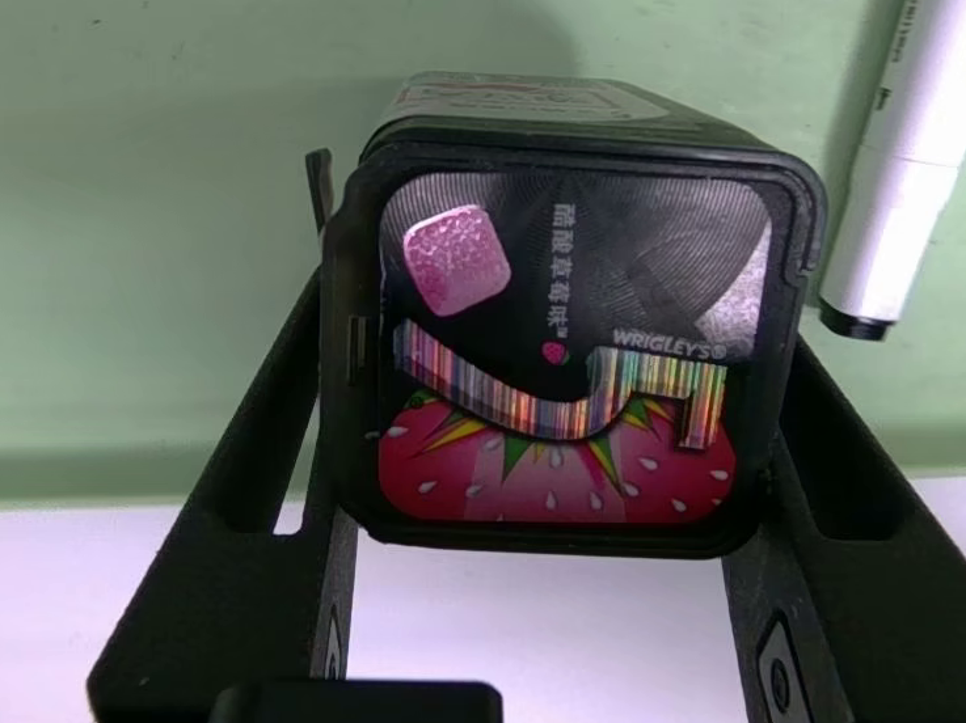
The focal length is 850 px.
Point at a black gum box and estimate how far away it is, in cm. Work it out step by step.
Pixel: (568, 245)
Edge pixels: (322, 302), (796, 329)
Apparent size = sqrt((796 - 322)^2 + (329 - 302)^2) = 475 px
Physical size ≈ 5.0 cm
Depth = focal length * physical size / apparent size = 850 * 5.0 / 475 = 8.9 cm
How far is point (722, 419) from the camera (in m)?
0.09
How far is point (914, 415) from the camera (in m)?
0.19
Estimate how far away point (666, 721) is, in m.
0.22
